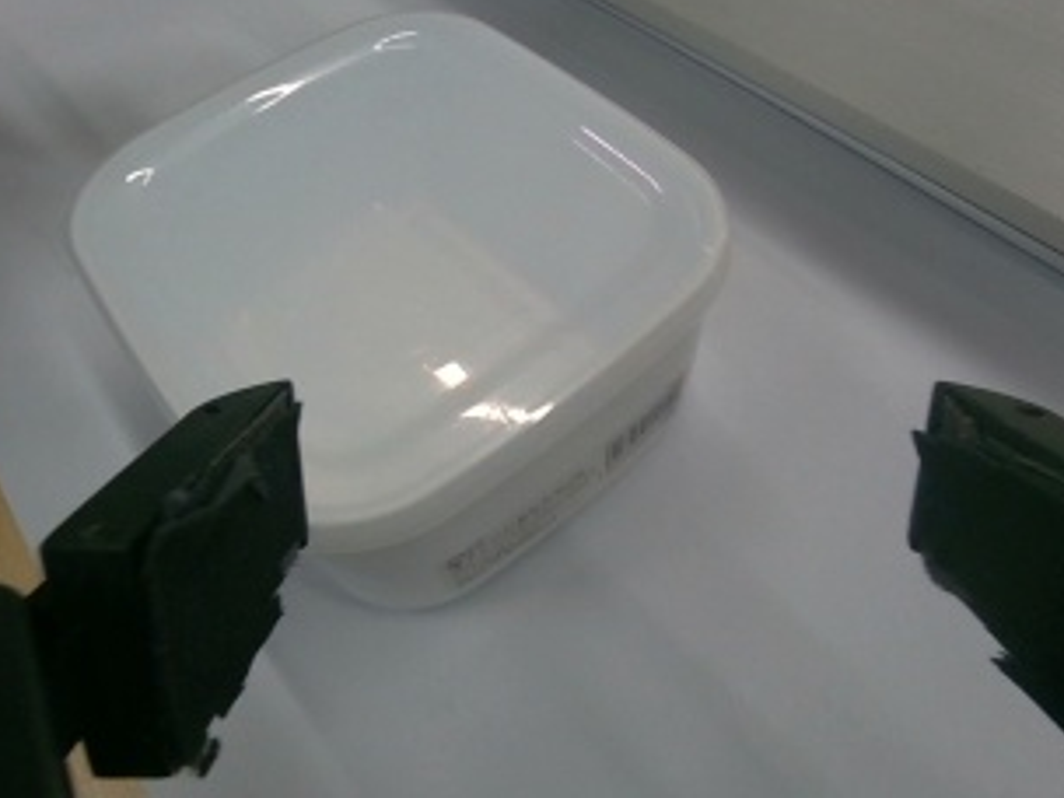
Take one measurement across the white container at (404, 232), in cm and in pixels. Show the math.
Physical span ≈ 13.0 cm
Edges: (240, 85), (610, 473)
Apparent span = √((610 - 240)² + (473 - 85)²) = 536 px
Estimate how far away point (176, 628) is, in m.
0.066
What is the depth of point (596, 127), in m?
0.168
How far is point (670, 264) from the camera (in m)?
0.147
